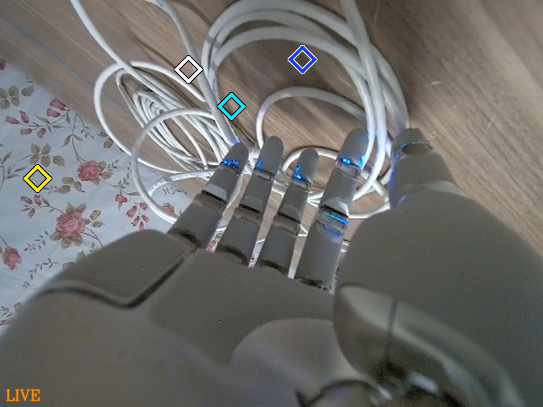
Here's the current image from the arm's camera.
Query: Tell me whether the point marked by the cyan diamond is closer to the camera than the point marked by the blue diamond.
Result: Nope.
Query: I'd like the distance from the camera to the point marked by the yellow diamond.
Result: About 22.9 inches.
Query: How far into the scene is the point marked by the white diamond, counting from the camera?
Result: About 8.8 inches.
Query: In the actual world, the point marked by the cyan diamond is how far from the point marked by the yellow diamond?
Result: About 23.5 inches.
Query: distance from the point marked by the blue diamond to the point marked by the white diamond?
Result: About 4.7 inches.
